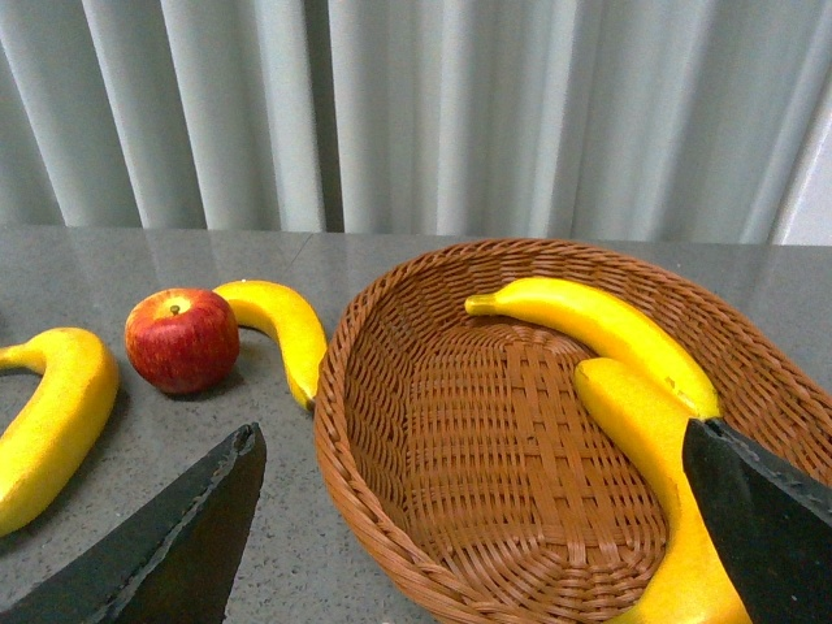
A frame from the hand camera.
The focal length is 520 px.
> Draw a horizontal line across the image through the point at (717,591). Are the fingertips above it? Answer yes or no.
Yes
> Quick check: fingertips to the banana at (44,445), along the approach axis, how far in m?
0.125 m
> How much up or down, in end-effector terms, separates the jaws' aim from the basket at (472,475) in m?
Down 0.145 m
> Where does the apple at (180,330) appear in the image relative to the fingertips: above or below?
Above
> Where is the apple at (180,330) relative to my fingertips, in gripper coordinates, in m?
Left 0.159 m, down 0.101 m and forward 0.203 m
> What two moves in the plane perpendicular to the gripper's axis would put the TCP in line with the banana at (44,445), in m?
Left 0.206 m and down 0.125 m
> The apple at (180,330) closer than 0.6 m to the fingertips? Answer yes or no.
Yes
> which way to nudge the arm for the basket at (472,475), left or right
Right
